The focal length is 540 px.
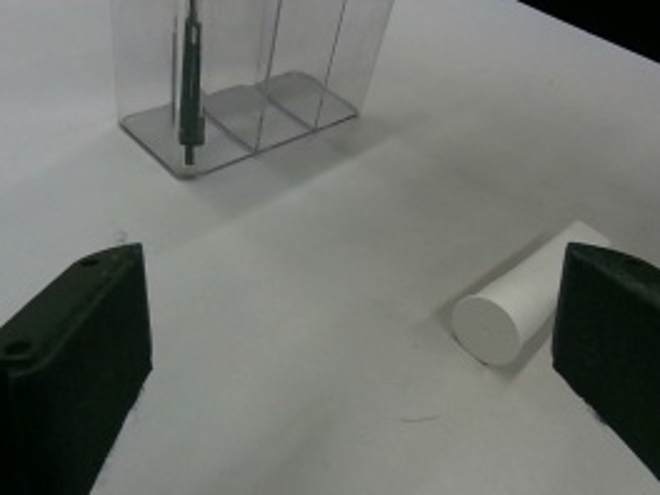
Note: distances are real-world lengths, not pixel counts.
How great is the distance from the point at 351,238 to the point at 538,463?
0.111 meters

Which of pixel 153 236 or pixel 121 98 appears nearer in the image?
pixel 153 236

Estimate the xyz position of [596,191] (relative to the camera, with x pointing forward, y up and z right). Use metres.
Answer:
(0.313, 0.032, 0.151)

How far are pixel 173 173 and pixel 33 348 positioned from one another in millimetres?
190

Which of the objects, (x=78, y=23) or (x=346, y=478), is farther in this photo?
(x=78, y=23)

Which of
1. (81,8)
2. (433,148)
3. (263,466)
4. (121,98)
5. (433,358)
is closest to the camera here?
(263,466)

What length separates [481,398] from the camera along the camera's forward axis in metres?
0.192

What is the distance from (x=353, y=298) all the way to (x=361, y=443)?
59 millimetres

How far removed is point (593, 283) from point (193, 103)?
175 millimetres

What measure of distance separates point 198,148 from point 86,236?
60 millimetres

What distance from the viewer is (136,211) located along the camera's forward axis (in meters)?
0.221

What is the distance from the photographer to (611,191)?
0.317 m

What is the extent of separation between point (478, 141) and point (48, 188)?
9.24 inches

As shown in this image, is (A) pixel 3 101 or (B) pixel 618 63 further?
(B) pixel 618 63

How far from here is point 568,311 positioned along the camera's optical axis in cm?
9.4

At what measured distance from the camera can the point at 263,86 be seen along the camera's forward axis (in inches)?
9.35

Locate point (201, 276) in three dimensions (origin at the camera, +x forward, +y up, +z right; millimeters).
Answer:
(204, -11, -49)

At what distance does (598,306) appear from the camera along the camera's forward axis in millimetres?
86

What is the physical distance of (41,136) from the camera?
0.799ft

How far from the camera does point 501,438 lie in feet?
0.597

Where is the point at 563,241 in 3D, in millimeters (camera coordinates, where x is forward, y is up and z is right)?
(233, 3, 99)

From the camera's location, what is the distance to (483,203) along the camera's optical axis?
27.9 cm

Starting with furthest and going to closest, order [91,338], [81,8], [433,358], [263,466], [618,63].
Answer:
[618,63], [81,8], [433,358], [263,466], [91,338]
